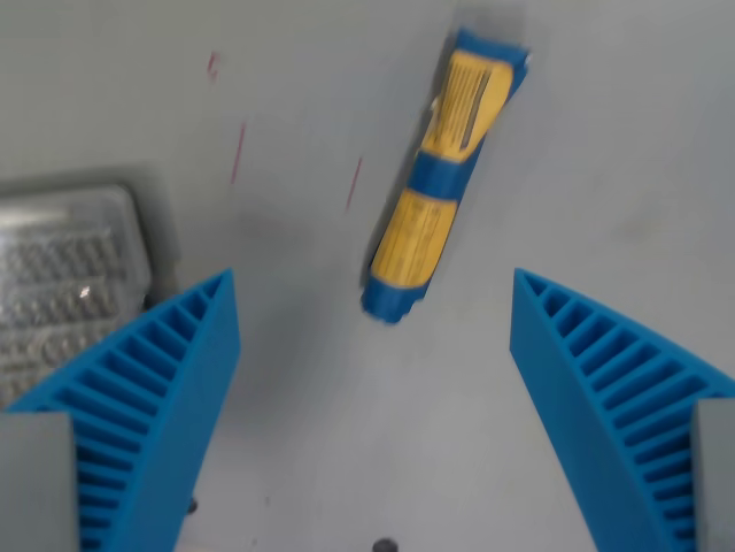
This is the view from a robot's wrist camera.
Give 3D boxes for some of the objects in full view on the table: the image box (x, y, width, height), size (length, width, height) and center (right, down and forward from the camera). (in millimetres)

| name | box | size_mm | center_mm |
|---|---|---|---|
| blue and yellow tube | [362, 30, 167, 293] | [150, 34, 34] | [36, -48, 364] |

